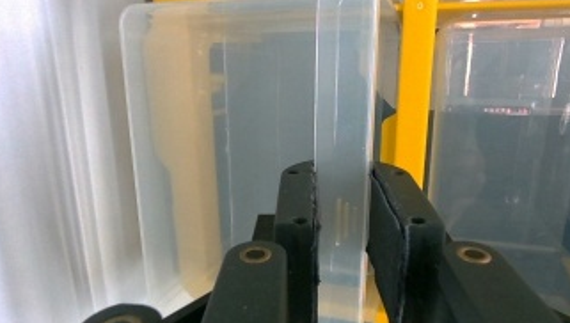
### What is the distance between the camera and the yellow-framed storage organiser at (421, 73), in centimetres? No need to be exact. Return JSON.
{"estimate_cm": 14}

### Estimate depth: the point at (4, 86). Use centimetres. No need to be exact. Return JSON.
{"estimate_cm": 12}

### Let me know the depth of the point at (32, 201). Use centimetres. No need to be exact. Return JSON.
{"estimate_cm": 13}

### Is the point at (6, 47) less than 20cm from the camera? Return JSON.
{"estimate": true}

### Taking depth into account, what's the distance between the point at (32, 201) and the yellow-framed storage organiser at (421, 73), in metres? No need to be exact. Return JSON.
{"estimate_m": 0.14}

